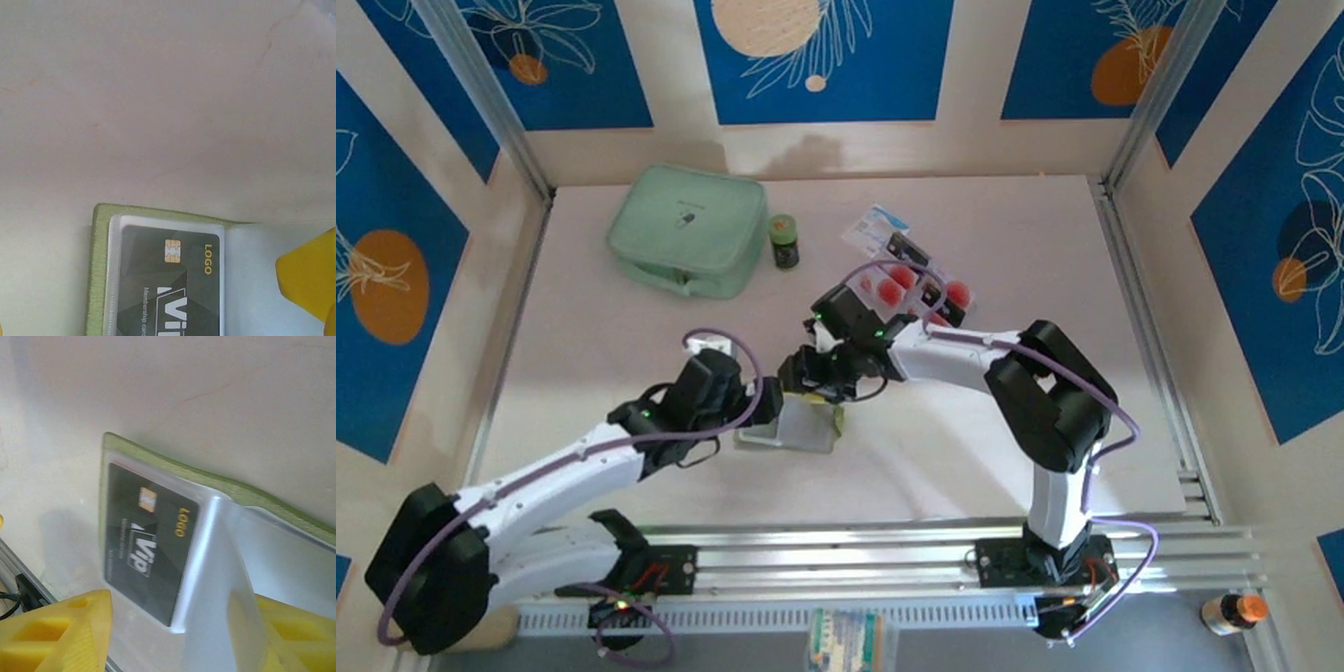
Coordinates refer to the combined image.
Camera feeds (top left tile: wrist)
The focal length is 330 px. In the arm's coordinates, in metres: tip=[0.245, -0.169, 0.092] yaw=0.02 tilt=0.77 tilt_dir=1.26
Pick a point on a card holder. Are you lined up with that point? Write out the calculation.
Card holder: pixel (91, 317)
Spot straight below the gripper: (123, 309)
Gap right in the picture: about -0.013 m
Gap up in the picture: about -0.004 m
Picture right, in the arm's axes = (cos(yaw), sin(yaw)) = (cos(0.02), sin(0.02)) = (1.000, 0.020)
Picture up, in the arm's axes = (-sin(yaw), cos(yaw)) = (-0.020, 1.000)
Move = gap right * picture right + gap up * picture up = -0.013 * (1.000, 0.020) + (-0.004) * (-0.020, 1.000) = (-0.013, -0.004) m
New position = tip + move = (0.245, -0.169) + (-0.013, -0.004) = (0.232, -0.173) m
Distance to move = sqrt((-0.013)^2 + (-0.004)^2) = 0.014 m
Lined up (within 0.02 m)? 0.014 < 0.02, so yes
